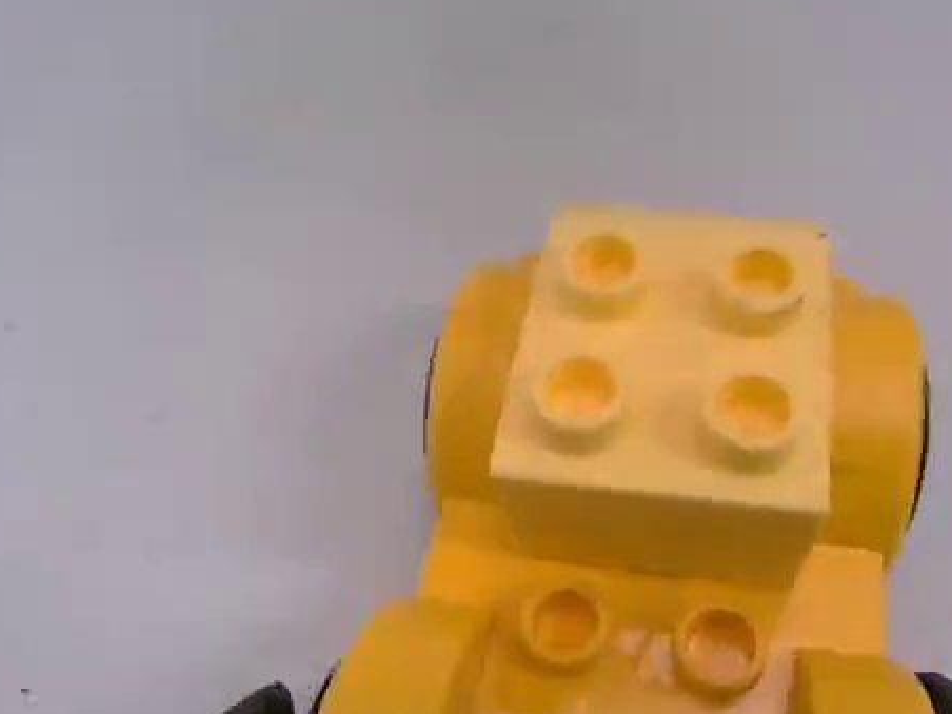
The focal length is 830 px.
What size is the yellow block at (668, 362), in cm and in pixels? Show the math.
Actual size ≈ 4.0 cm
Endpoints: (652, 570), (680, 213)
Apparent size = √((680 - 652)² + (570 - 213)²) = 358 px
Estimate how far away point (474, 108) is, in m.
0.165
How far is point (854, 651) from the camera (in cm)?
8.5
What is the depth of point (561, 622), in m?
0.086
